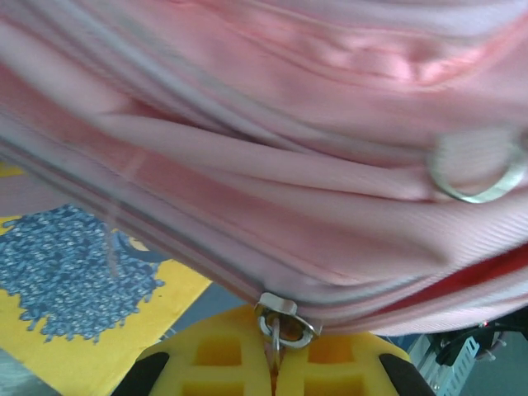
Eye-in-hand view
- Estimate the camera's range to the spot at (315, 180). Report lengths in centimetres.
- about 6.8 centimetres
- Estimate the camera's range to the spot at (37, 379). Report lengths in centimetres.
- about 19.1 centimetres
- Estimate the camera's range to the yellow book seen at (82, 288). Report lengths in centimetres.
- about 19.4 centimetres
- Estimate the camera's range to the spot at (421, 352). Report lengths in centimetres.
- about 38.3 centimetres
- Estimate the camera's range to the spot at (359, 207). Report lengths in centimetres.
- about 6.8 centimetres
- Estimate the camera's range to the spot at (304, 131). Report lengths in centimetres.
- about 6.9 centimetres
